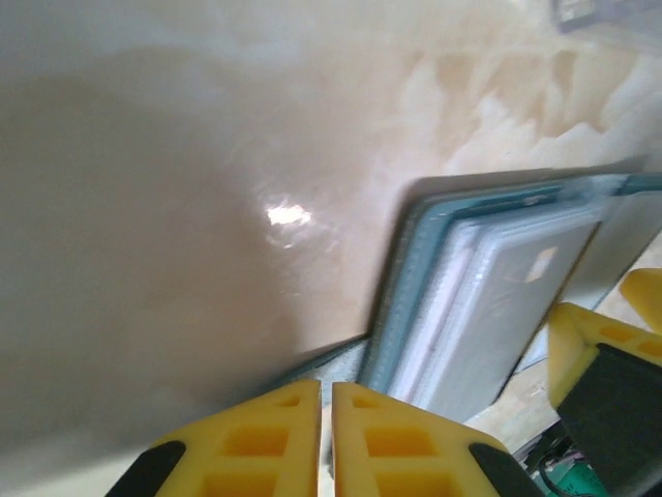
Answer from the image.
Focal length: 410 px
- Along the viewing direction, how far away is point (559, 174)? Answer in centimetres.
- 11.9 cm
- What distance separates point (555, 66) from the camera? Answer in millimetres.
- 91 mm
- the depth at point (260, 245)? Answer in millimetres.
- 72 mm
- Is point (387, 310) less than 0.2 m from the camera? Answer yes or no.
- yes
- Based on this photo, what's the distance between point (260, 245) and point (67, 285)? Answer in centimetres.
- 3.0 cm
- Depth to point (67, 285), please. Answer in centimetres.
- 5.7 cm
